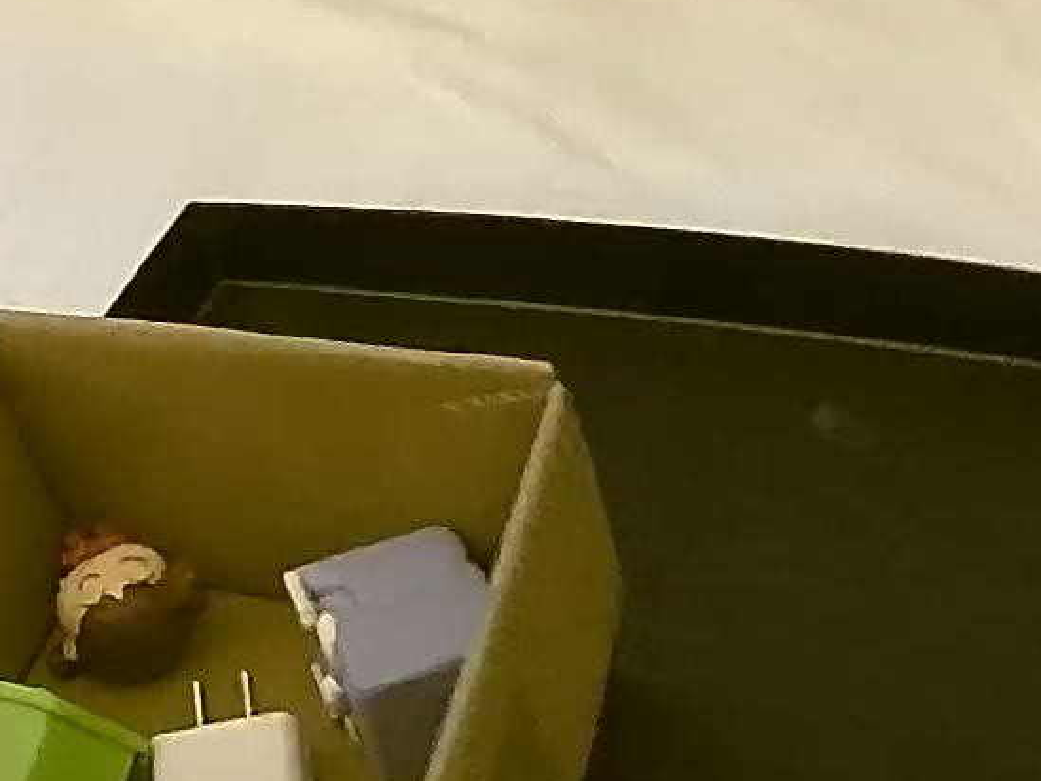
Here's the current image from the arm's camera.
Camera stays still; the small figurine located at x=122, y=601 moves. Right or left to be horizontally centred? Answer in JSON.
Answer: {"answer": "right"}
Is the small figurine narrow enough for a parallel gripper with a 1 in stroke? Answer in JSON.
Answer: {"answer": false}
